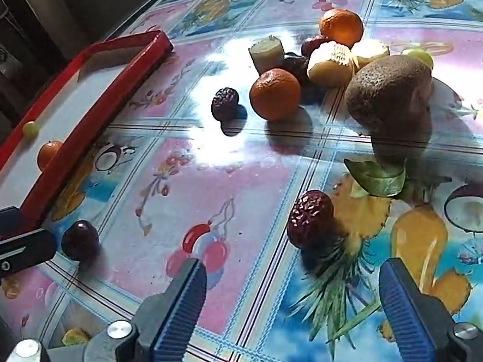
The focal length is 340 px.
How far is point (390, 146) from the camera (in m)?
0.197
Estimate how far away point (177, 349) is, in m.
0.078
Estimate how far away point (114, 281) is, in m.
0.191
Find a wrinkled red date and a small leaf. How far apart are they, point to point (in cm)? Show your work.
Wrinkled red date: pixel (310, 218), depth: about 16.1 cm
Small leaf: pixel (376, 178), depth: about 18.5 cm
Difference across the image: about 4.3 cm
Depth difference = 18.5 - 16.1 = 2.4 cm
Distance = sqrt(difference across the image^2 + depth difference^2) = sqrt(4.3^2 + 2.4^2) = 4.9 cm
